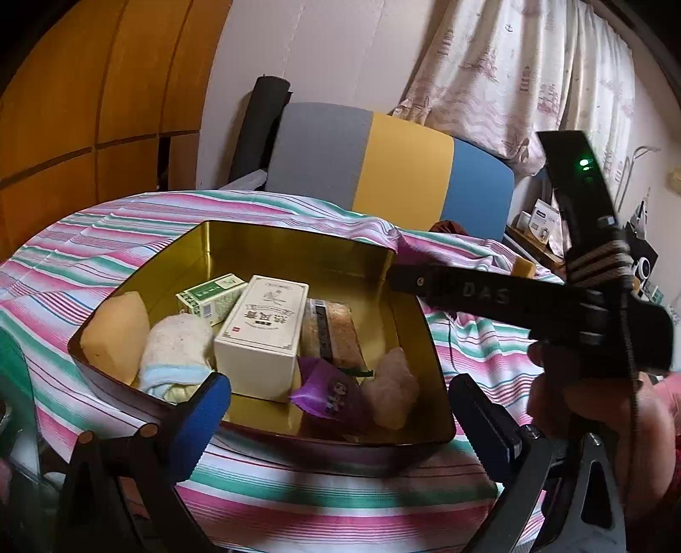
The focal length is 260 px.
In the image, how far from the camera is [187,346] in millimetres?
152

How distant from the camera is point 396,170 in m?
0.961

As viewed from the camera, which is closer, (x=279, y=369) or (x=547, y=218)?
(x=279, y=369)

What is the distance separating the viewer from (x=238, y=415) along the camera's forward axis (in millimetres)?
162

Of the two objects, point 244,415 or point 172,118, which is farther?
point 172,118

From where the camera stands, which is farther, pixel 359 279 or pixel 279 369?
pixel 359 279

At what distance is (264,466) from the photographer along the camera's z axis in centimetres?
14.0

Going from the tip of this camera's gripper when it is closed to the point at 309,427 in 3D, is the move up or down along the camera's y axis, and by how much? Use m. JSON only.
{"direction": "down", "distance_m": 0.058}

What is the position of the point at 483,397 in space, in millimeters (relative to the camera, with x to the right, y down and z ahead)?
(55, 38, 84)

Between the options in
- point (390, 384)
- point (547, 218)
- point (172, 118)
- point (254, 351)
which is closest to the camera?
point (254, 351)

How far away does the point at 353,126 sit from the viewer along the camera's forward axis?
0.906 m

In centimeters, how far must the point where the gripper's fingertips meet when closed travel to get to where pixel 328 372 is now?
3.8

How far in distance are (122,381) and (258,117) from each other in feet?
3.896

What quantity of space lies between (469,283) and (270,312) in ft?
0.446

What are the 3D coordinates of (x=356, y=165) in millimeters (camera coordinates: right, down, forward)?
(74, -530, 956)

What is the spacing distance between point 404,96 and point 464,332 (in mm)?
1252

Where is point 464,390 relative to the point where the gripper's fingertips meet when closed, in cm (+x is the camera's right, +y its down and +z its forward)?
(5.1, 0.3, -3.8)

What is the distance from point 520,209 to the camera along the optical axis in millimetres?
1287

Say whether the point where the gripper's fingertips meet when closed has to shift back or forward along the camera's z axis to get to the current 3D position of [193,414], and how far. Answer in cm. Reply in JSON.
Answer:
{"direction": "back", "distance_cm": 5.7}

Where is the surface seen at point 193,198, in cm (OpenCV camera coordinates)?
(-32.9, -22.7, 49.9)

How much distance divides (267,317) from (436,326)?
0.193 m

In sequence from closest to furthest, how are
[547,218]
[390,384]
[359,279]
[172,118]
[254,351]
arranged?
[254,351], [390,384], [359,279], [172,118], [547,218]

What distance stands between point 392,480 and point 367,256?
27.8 cm

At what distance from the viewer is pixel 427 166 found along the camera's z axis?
3.126 ft

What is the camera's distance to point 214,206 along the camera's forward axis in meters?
0.492

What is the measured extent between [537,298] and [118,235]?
55.5cm

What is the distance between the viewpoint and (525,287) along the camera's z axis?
0.076 m
